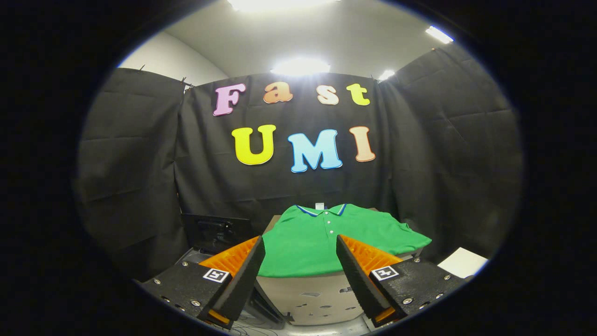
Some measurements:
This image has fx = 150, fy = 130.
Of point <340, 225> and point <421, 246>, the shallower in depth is point <421, 246>.
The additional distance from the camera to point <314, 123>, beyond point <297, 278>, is 78 centimetres.
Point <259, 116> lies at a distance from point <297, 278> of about 113 centimetres.
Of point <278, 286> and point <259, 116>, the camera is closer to point <278, 286>.
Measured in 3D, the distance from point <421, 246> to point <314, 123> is 101 centimetres.
